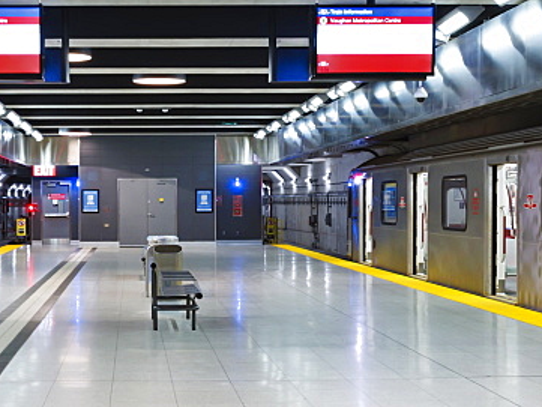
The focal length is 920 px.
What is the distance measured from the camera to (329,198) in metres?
25.1

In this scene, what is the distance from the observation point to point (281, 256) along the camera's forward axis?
80.0 ft

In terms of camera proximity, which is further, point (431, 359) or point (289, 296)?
point (289, 296)

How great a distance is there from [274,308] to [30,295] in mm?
3974

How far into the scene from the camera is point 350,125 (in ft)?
64.5

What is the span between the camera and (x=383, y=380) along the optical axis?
711 cm

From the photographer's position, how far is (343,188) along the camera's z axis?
23.4 meters

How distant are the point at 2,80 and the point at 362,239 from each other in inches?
548

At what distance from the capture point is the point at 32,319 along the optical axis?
417 inches

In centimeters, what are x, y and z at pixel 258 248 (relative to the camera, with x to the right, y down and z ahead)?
(-41, 141, 2854)

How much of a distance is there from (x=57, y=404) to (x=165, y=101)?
52.2 feet

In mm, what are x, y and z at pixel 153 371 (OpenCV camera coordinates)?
(-953, 1362, 7313)

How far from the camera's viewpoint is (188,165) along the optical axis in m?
31.9

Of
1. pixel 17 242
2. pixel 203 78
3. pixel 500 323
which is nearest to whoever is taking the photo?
pixel 500 323

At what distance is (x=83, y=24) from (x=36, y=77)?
9.21 feet

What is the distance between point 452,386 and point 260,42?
23.9 ft

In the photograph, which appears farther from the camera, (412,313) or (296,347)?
(412,313)

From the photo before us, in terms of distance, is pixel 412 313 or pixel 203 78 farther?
pixel 203 78

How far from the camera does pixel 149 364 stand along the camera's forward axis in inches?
302

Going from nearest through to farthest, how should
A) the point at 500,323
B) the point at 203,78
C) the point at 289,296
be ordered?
the point at 500,323, the point at 289,296, the point at 203,78

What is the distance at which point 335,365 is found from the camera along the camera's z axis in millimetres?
7743

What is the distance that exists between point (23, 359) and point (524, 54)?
21.9 feet

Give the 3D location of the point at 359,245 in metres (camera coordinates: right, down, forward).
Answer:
(2.06, 1.01, 22.06)
